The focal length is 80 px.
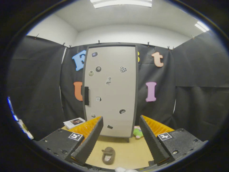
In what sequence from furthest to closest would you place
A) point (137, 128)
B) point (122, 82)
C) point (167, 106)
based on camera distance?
1. point (167, 106)
2. point (137, 128)
3. point (122, 82)

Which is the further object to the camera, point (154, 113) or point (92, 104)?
point (154, 113)

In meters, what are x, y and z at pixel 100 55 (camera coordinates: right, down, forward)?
(-0.100, -0.241, 0.493)

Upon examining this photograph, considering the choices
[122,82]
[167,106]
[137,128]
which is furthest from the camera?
[167,106]

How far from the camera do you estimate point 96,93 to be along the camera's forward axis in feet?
1.65

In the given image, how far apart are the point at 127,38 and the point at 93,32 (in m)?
0.83

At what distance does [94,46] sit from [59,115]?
4.164ft

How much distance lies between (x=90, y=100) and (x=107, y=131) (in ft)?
1.00

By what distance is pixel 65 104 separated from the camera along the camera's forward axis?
105.2 centimetres

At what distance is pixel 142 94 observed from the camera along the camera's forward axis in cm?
99.6

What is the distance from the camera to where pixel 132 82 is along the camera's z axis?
1.534 ft

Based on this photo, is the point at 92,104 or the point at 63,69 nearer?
the point at 92,104

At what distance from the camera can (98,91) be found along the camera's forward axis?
0.50m

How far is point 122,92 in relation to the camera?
47.9 cm

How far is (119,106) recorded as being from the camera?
48.2cm

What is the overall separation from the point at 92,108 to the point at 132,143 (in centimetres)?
53.7

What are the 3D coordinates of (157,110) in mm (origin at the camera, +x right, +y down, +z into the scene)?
(633, 429, 961)

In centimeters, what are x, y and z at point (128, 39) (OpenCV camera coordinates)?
(23.2, -94.1, 109.9)

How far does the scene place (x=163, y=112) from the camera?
92.0 centimetres

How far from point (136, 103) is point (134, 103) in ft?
0.04

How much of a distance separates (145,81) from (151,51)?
0.56m

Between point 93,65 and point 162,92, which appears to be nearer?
point 93,65

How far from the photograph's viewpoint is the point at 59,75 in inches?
39.87
